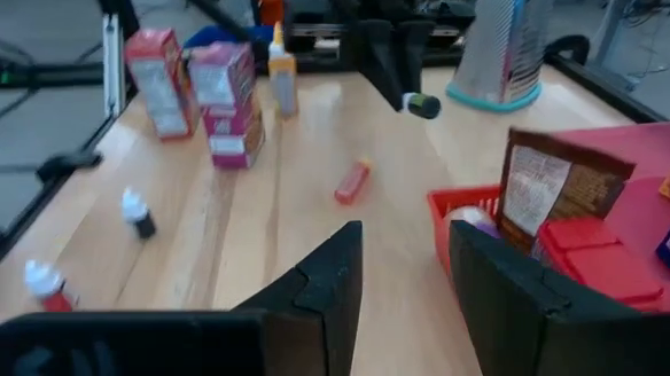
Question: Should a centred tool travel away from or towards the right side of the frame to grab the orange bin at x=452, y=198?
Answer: towards

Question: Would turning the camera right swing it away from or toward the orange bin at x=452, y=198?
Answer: toward

